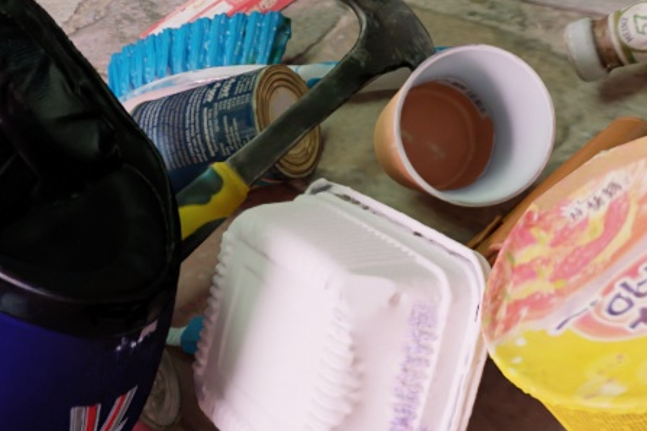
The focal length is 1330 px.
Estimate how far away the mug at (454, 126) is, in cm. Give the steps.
Endpoints: (375, 126), (556, 126)
Physical size ~ 9.5 cm
Size in the image = 556 - 375 = 181 px
Depth = focal length * physical size / size in the image = 1330 * 9.5 / 181 = 69.8 cm
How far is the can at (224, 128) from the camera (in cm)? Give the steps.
Endpoints: (143, 131), (308, 85)
Physical size ~ 11.2 cm
Size in the image = sqrt((308 - 143)**2 + (131 - 85)**2) = 171 px
Depth = focal length * physical size / size in the image = 1330 * 11.2 / 171 = 87.1 cm
